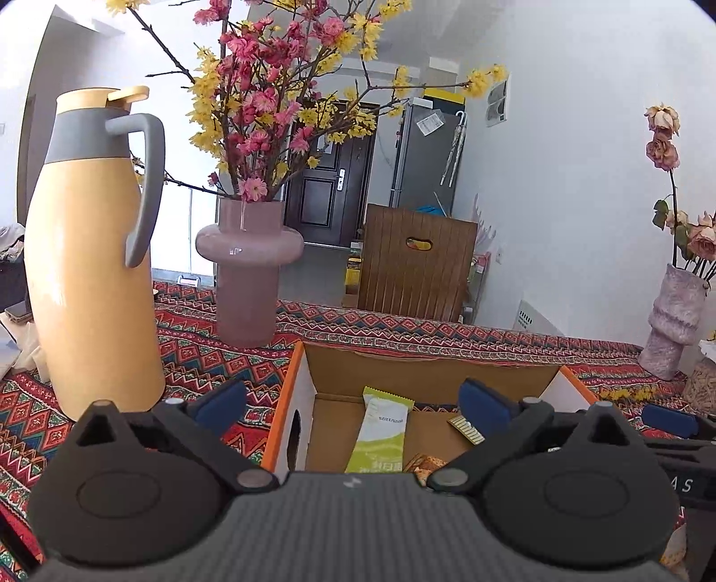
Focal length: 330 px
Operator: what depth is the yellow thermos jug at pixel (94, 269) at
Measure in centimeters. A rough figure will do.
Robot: around 21 centimeters
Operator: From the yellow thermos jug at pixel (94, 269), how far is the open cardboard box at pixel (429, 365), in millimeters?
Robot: around 339 millimeters
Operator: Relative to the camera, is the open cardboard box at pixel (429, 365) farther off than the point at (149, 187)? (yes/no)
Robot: yes
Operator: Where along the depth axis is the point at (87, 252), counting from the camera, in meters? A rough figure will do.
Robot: around 0.20 meters
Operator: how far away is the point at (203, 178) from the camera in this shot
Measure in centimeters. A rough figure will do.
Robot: around 239 centimeters
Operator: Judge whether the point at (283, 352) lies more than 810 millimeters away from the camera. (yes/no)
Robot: no
